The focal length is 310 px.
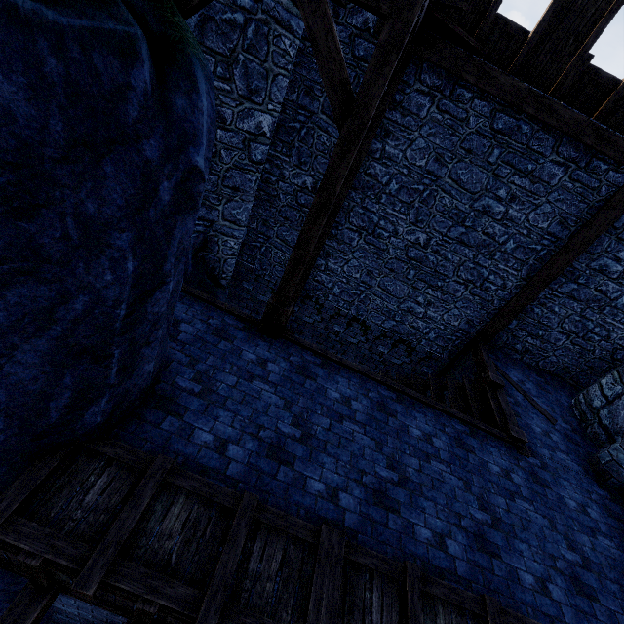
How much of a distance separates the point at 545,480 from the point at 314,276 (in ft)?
21.1

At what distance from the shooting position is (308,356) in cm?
552

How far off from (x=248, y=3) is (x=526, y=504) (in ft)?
28.4

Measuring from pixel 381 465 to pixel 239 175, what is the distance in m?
5.66

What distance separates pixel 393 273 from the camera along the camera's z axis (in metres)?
8.09

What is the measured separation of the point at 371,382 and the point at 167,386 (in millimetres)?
3379

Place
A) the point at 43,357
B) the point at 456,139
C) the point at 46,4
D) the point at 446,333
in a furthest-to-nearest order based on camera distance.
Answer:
the point at 446,333 > the point at 456,139 > the point at 43,357 > the point at 46,4

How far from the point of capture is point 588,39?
229 inches

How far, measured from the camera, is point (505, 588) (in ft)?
12.5

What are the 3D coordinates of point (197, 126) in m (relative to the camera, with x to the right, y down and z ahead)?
(-1.10, -1.79, 3.01)

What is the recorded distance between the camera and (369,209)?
7348 millimetres

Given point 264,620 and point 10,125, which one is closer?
point 10,125

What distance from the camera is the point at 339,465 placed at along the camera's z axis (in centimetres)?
417

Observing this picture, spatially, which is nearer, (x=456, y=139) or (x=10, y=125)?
(x=10, y=125)

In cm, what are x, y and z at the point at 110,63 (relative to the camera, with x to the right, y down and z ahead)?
(-150, -185, 233)

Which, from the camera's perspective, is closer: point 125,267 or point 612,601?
point 125,267

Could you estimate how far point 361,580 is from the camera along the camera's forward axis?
10.7ft

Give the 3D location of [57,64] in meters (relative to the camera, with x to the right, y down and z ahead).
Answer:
(-1.73, -1.68, 2.12)

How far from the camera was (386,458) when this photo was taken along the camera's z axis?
454 centimetres

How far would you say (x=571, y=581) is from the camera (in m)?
4.22

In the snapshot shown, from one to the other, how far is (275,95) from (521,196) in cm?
534

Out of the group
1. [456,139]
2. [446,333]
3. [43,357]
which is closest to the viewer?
[43,357]

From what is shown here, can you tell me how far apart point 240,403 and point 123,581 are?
2.05m
